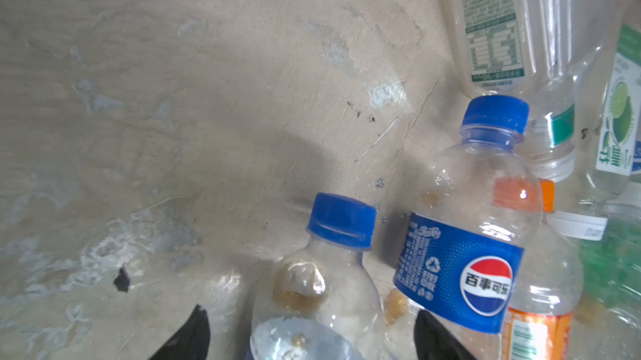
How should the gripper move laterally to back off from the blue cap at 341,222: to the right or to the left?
left
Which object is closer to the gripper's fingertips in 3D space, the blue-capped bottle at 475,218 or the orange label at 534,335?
blue-capped bottle
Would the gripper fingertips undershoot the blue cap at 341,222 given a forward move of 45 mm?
no
